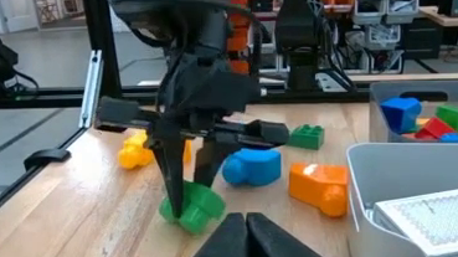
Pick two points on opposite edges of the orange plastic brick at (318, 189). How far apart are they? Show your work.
Real size ≈ 4.4 cm
Opposite edges: (317, 207), (320, 164)
Size in the image = √((320 − 317)² + (207 − 164)²) = 43 px
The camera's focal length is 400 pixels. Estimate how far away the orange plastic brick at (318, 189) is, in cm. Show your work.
Depth = focal length × real size / size in the image = 400 × 4.4 / 43 = 40.9 cm
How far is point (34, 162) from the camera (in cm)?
57.4
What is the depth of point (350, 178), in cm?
31.8
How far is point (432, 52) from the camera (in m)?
3.319
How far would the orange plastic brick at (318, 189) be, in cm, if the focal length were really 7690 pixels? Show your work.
Depth = focal length × real size / size in the image = 7690 × 4.4 / 43 = 786.9 cm
